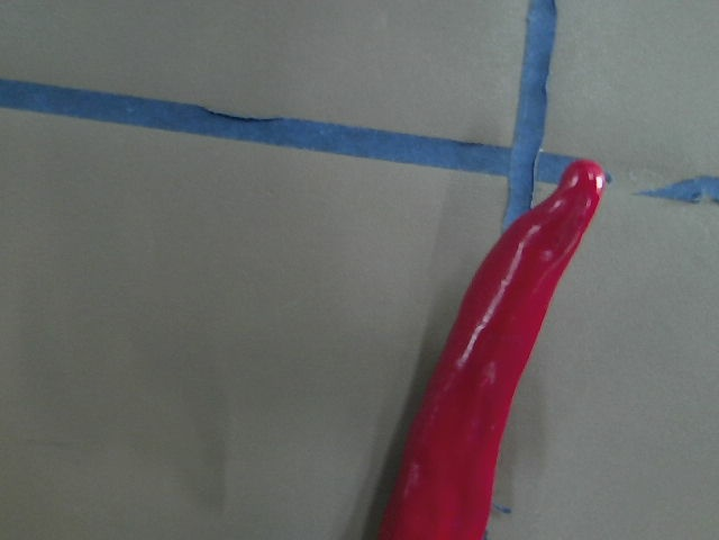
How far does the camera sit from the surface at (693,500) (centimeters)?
roughly 17.4cm
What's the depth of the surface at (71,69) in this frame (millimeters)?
roughly 182mm
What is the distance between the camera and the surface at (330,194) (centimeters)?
roughly 17.9cm
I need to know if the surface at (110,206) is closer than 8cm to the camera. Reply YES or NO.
NO
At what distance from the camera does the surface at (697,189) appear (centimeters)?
roughly 17.8cm
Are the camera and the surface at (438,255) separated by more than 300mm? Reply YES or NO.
NO
